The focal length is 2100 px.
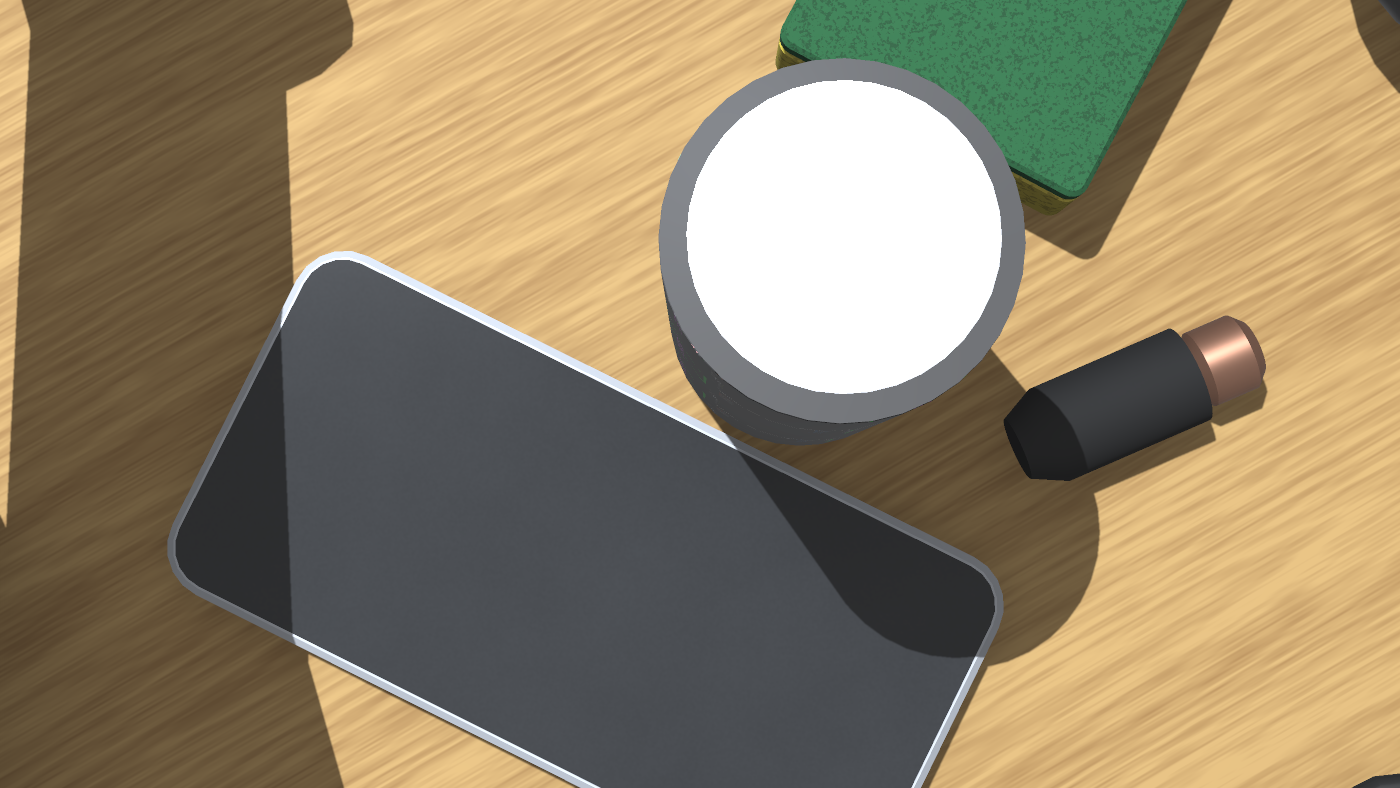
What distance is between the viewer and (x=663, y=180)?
43.4cm

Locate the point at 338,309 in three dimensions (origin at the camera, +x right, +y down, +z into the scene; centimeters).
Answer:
(-7.3, -1.7, 42.4)

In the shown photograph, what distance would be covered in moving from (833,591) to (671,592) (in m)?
0.033

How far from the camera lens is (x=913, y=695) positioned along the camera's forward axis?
42.1 centimetres

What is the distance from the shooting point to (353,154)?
0.434m

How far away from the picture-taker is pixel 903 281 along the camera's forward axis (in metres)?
0.298

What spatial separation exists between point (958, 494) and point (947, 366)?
135 mm

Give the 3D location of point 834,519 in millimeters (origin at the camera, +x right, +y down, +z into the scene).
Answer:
(27, 25, 422)

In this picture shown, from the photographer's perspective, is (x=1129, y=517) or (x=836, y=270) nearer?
(x=836, y=270)

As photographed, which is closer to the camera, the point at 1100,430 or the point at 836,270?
the point at 836,270

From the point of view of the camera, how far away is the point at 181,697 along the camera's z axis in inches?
16.88

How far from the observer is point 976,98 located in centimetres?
40.5

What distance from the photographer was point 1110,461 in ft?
1.371

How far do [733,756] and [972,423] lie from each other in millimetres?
84

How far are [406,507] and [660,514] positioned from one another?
51 mm

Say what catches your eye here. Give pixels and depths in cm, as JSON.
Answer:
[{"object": "phone", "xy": [570, 556], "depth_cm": 42.2}]

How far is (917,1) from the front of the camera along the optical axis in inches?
15.97
